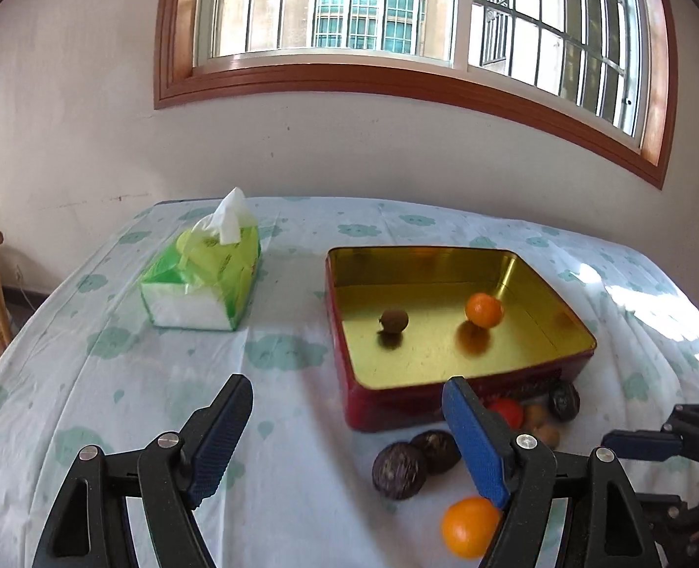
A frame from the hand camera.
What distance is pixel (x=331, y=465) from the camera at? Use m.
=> From the viewpoint of this photo, pixel (x=331, y=465) is 0.169 m away.
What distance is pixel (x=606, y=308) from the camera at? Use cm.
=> The estimated depth of pixel (x=606, y=308) from the camera is 32.1 cm.
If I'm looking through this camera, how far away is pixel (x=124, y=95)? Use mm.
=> Pixel (x=124, y=95) appears at a camera distance of 535 mm.
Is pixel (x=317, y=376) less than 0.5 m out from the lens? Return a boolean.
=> true
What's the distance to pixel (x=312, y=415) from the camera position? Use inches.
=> Measured from the camera, pixel (x=312, y=415) is 7.9 in away.
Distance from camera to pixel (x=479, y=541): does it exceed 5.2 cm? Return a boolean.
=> true
